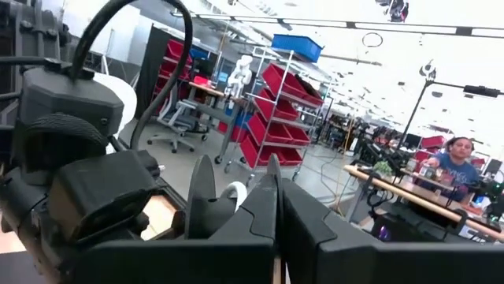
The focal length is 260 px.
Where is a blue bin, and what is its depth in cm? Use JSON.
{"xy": [300, 43], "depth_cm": 299.4}
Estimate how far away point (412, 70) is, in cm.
469.9
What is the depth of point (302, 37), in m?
2.99
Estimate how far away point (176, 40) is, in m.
4.46
